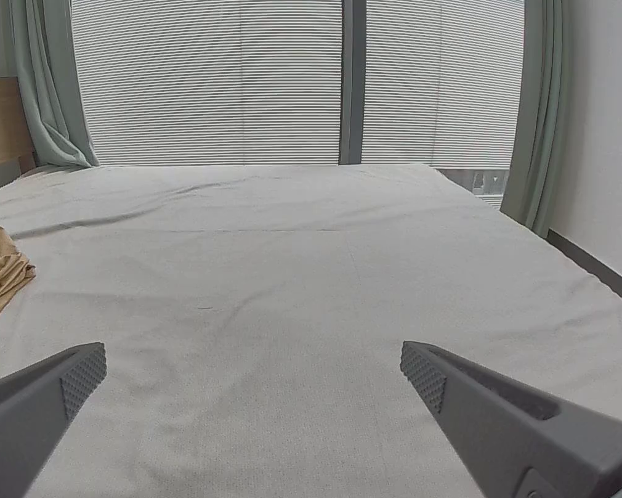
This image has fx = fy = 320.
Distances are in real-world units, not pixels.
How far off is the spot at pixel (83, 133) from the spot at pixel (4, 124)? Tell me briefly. About 38.8 cm apart.
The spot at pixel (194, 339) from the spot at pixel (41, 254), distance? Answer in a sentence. I'd say 48.6 cm.
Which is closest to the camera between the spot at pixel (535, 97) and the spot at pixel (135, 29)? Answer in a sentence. It's the spot at pixel (135, 29).
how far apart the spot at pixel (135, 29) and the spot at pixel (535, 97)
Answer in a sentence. That's roughly 197.7 cm.
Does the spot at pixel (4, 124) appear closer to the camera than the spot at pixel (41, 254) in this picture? Nope
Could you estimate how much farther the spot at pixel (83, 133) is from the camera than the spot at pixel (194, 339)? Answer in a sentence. I'd say 71.7 cm.
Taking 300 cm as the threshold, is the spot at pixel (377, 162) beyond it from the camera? Nope
